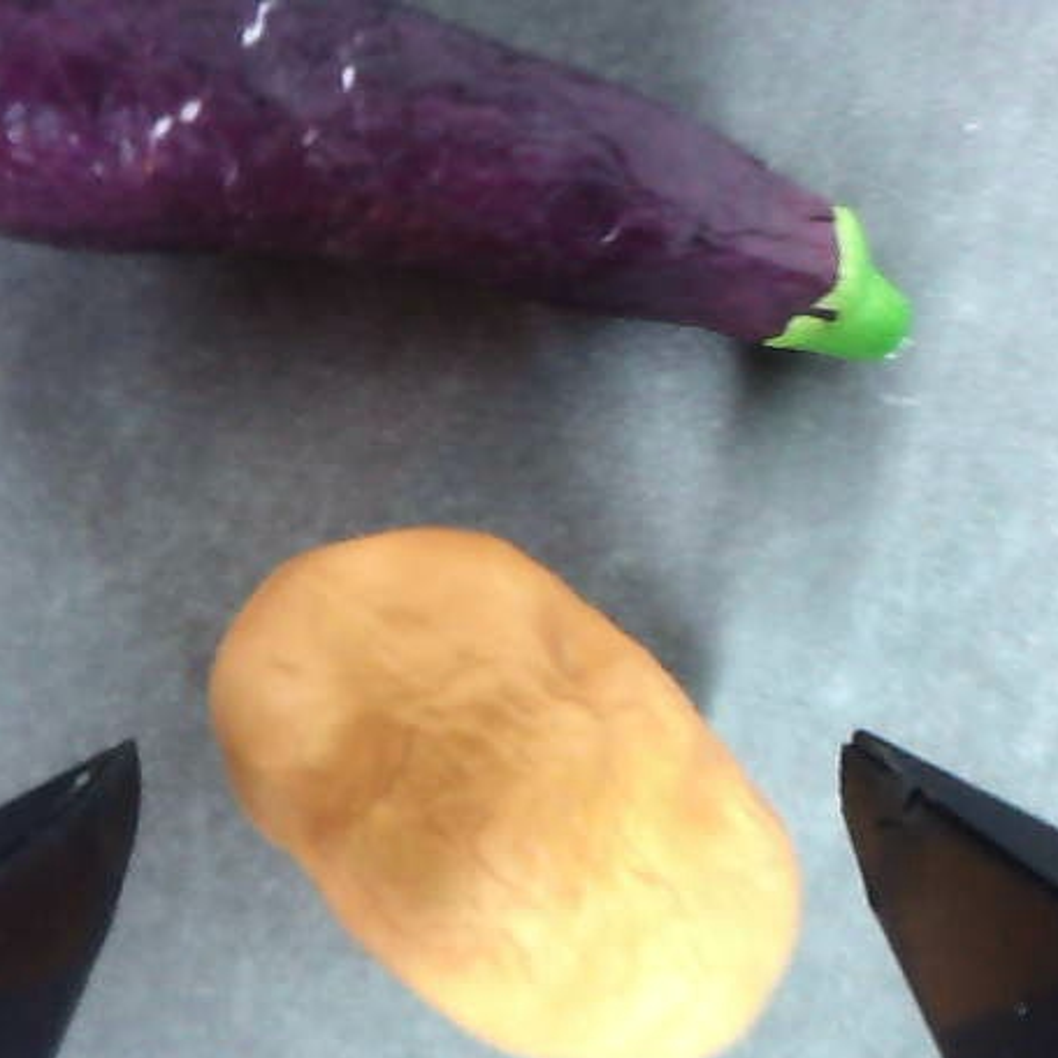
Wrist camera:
required jaw opening for the potato (millimeters) = 54
the potato longest dimension (millimeters) = 91
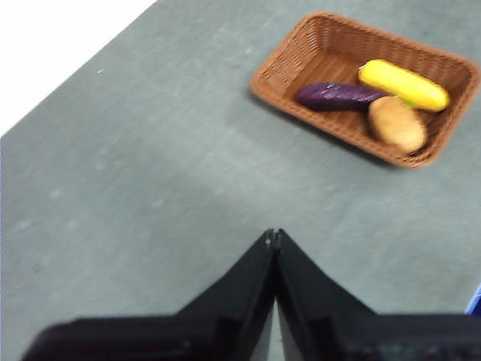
required jaw opening for the eggplant (millimeters) = 40
the eggplant longest dimension (millimeters) = 118
